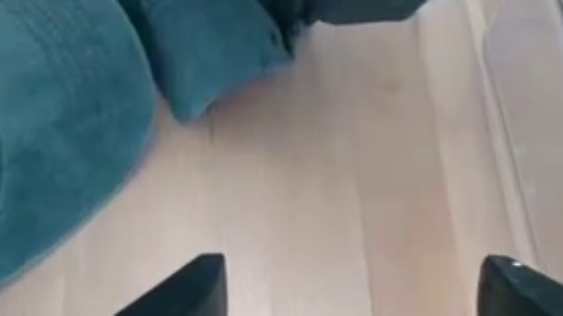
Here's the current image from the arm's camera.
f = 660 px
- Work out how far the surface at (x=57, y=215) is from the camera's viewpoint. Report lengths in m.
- It's 0.299 m away.
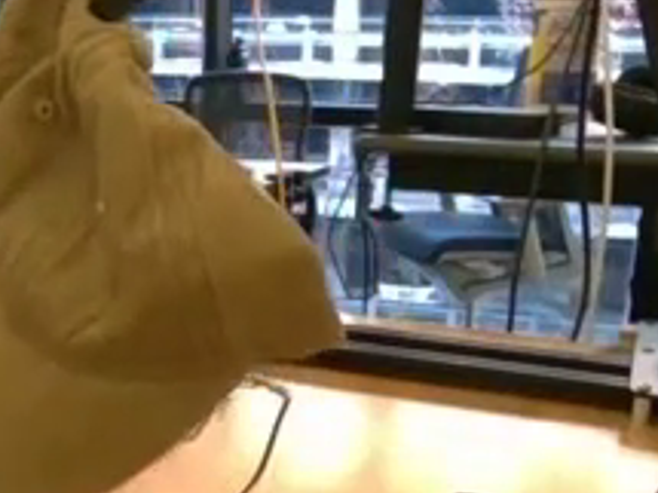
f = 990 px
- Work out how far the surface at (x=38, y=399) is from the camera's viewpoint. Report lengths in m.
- It's 0.361 m away.
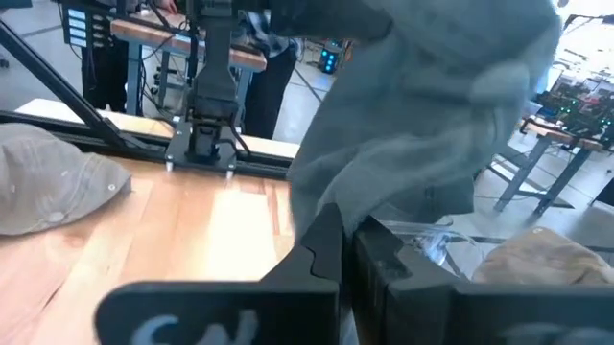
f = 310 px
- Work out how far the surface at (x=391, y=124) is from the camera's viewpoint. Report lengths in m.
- It's 0.129 m away.
